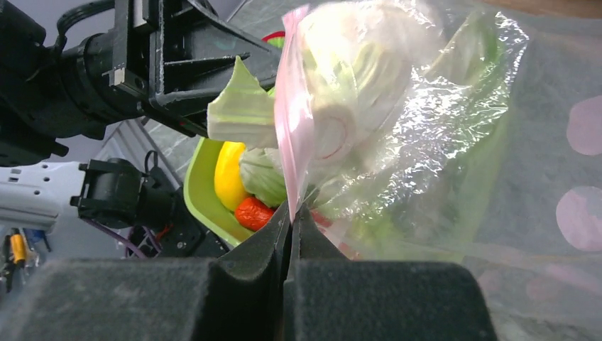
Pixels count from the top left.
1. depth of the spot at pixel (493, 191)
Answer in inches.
12.7 inches.
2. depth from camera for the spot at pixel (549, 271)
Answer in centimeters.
28.6 centimeters.
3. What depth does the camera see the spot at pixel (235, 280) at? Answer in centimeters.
4.1 centimeters.
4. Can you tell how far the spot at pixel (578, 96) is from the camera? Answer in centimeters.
32.3 centimeters.
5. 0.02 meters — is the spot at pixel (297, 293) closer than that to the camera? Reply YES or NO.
NO.
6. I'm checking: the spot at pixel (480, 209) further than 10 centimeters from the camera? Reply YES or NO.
YES.
